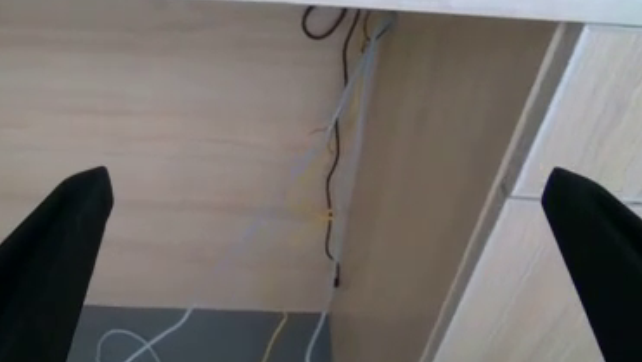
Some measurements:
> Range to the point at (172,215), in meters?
Approximately 1.07 m.
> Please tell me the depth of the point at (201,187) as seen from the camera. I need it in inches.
41 in, roughly.
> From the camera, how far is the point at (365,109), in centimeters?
About 93 cm.
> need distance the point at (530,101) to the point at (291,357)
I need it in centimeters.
~92 cm
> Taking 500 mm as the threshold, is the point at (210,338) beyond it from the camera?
Yes
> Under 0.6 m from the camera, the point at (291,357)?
No
